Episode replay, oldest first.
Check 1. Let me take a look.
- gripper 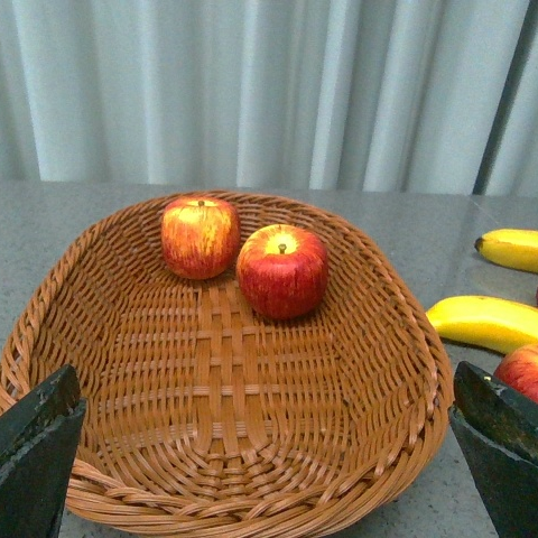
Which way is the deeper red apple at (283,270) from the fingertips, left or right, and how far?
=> right 3.7 centimetres
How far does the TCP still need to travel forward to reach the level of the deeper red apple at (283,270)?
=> roughly 19.7 centimetres
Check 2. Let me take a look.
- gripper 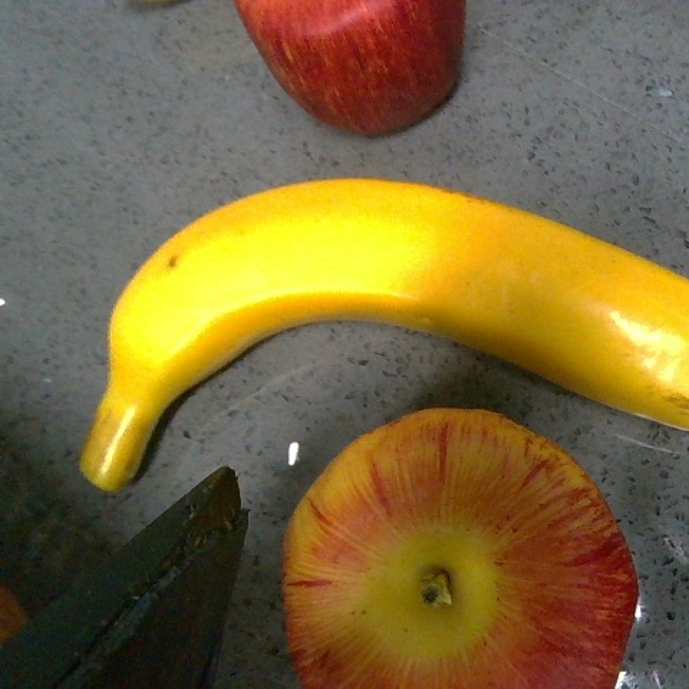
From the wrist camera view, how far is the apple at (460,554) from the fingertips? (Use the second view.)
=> roughly 1.4 centimetres
